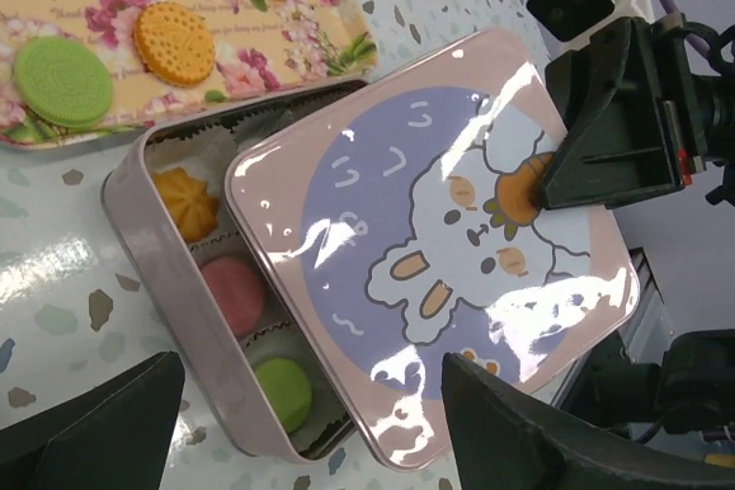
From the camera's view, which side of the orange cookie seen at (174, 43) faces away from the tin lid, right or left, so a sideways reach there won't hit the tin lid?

left

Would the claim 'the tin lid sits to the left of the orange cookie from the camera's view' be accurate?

no

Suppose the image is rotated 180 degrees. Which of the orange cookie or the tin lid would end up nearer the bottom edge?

the orange cookie

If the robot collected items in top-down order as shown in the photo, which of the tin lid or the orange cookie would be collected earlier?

the orange cookie

